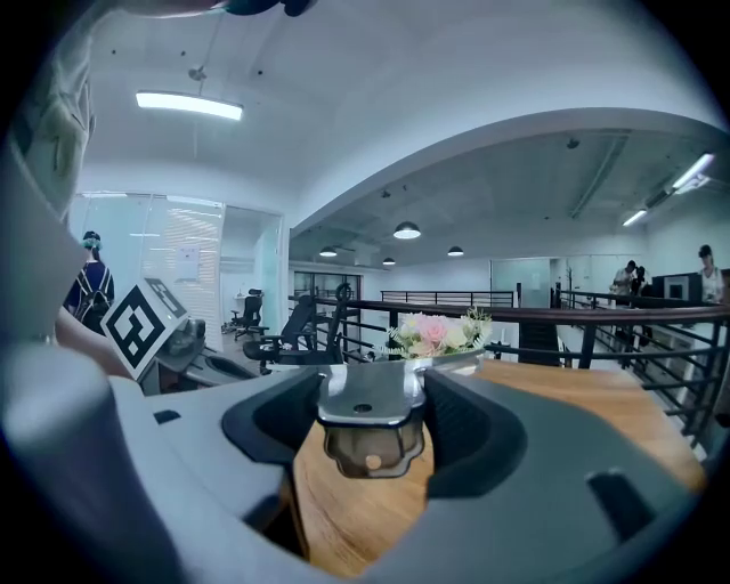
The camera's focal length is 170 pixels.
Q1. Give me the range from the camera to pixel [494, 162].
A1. 219.8 centimetres.

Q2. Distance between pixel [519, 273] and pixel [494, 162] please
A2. 366.8 centimetres.

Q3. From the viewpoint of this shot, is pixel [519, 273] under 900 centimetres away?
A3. Yes.

